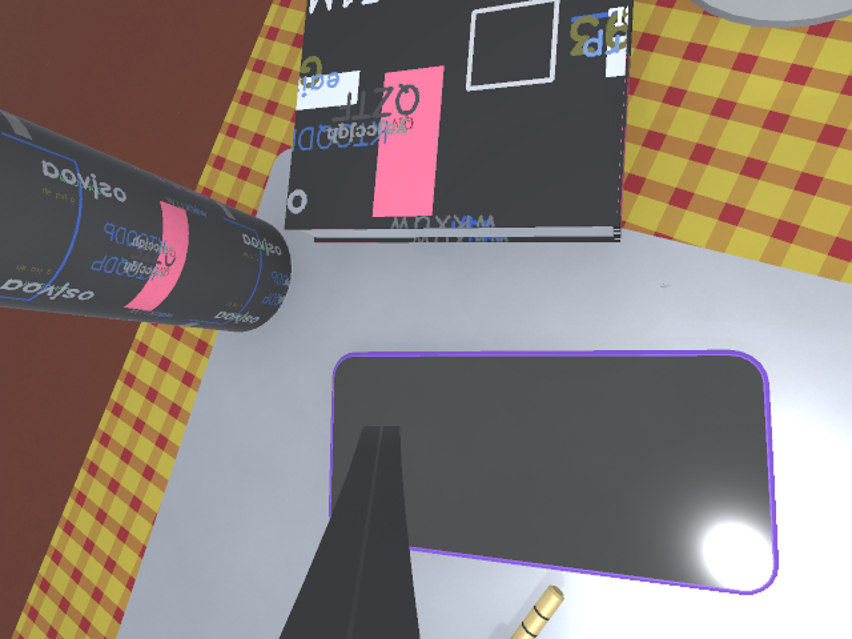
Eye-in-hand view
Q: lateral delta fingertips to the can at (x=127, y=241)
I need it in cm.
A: 7.9 centimeters to the left, more or less.
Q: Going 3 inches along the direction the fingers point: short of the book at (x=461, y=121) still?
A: yes
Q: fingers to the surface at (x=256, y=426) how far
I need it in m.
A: Distance is 0.141 meters.
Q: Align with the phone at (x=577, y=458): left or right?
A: Right!
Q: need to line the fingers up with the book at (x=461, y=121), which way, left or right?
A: Right, that's it.
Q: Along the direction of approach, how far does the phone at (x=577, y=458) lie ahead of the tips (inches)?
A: Approx. 1.9 inches.
